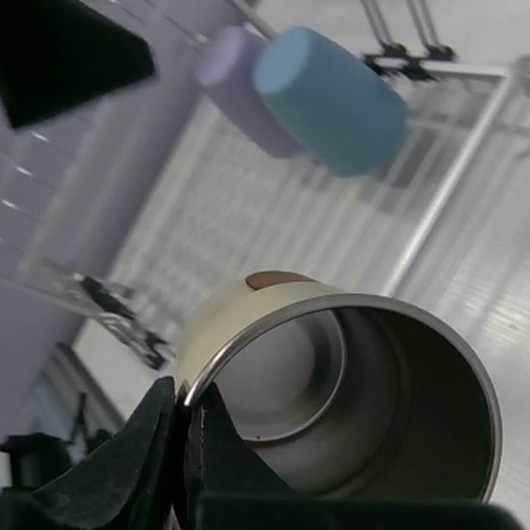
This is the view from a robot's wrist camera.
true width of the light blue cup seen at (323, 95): 7.0 cm
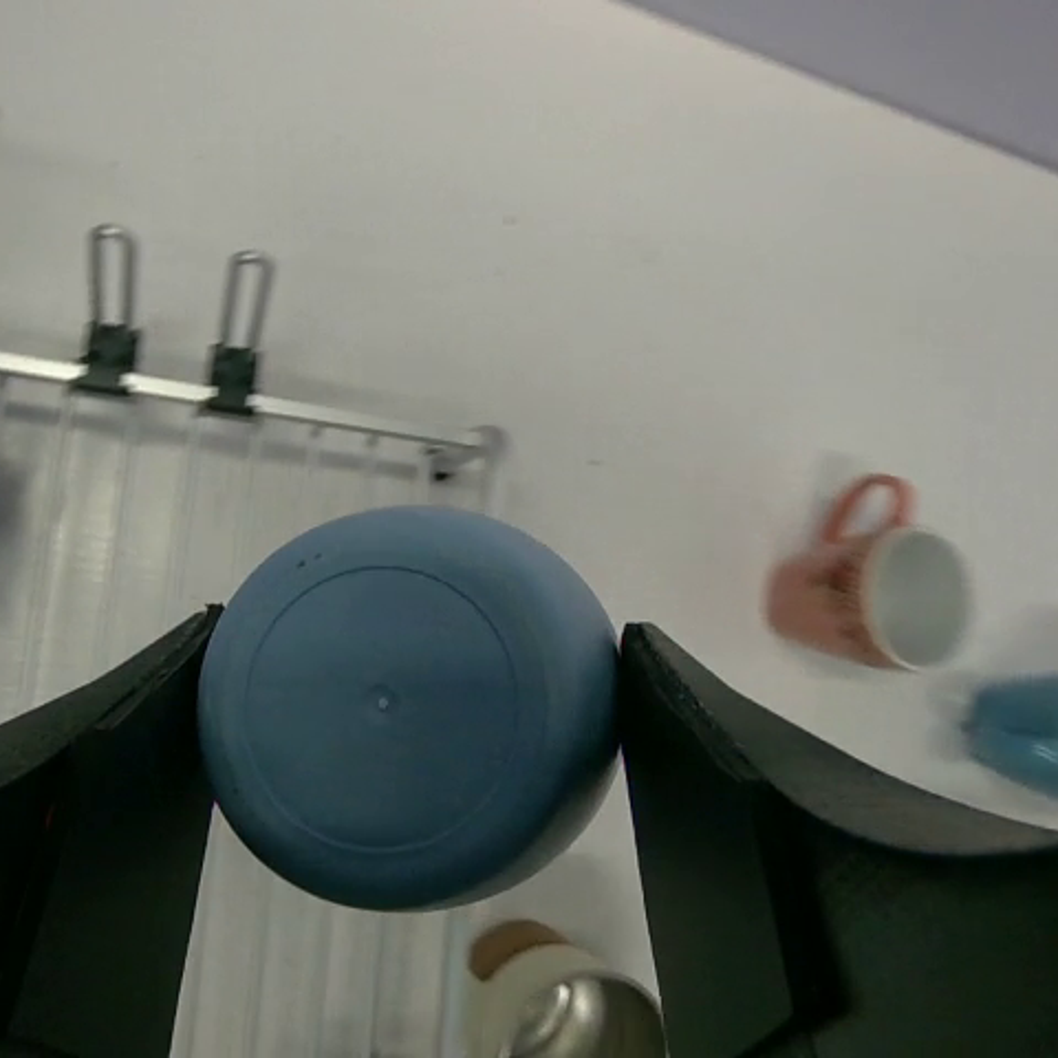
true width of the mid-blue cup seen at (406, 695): 5.6 cm
